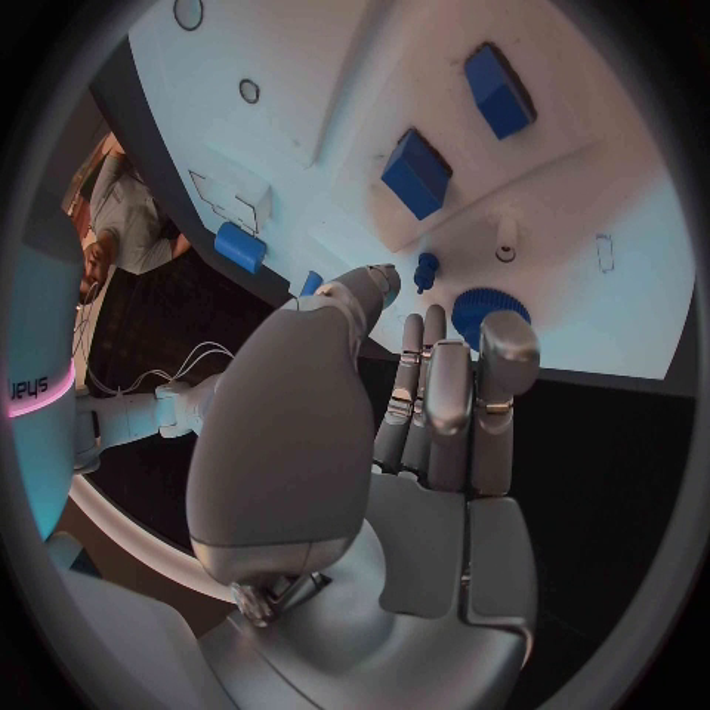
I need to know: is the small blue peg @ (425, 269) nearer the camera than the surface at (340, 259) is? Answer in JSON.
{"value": true}
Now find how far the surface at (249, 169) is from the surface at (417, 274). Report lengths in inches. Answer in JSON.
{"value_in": 5.4}
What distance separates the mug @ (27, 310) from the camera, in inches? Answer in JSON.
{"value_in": null}
